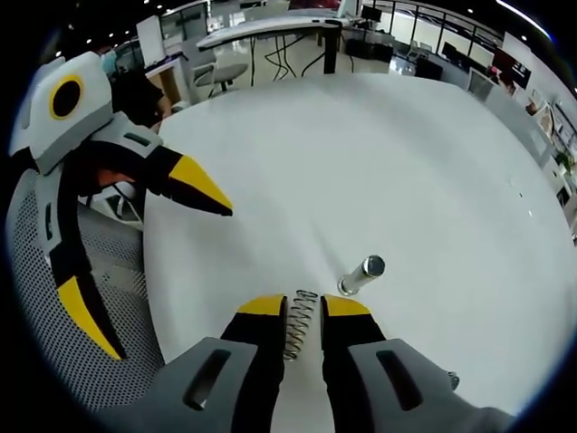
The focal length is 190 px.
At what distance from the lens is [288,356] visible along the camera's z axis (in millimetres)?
105

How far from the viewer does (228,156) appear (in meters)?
0.22

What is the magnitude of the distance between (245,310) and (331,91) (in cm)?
37.6

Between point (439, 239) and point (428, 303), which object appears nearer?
point (428, 303)

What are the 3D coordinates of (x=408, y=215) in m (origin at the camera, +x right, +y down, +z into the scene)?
(0.116, -0.001, 0.160)

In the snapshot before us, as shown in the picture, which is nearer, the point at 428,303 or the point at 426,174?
the point at 428,303

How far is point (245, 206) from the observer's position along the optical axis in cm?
17.5

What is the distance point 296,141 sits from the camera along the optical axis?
0.727ft

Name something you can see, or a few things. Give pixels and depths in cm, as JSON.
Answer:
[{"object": "spring", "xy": [300, 330], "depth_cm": 11.6}, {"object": "upright pin", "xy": [361, 274], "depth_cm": 8.6}]

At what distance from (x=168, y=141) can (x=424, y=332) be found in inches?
15.91

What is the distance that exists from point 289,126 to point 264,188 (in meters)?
0.11

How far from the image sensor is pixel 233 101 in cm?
30.2

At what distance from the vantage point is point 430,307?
11.3cm

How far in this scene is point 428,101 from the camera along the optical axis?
0.32 m

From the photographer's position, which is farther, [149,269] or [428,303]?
[149,269]

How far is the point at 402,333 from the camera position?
10.7 centimetres

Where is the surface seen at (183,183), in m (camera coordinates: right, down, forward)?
(-0.064, -0.020, 0.104)
